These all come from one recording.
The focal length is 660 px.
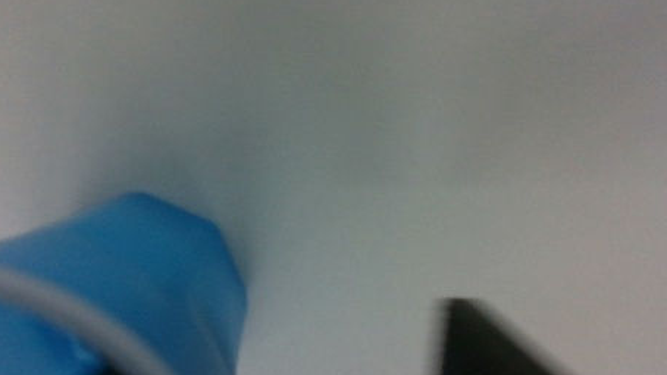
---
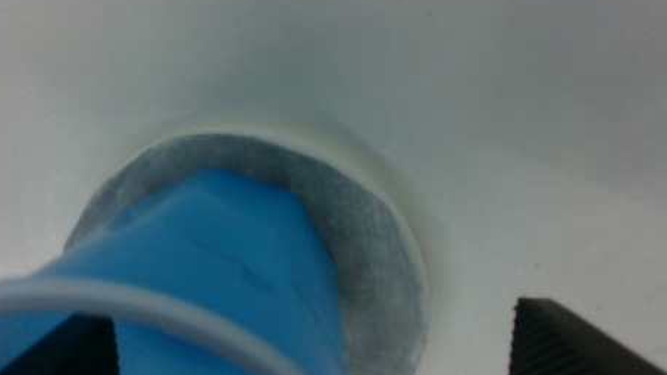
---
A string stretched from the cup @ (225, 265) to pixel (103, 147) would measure 3.7 centimeters.
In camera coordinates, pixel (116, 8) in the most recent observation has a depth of 13.2 centimeters.
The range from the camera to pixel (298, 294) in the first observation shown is 15.2 centimeters.
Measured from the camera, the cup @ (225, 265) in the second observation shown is 13.9 centimeters away.
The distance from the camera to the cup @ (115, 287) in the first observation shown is 14.1 centimeters.
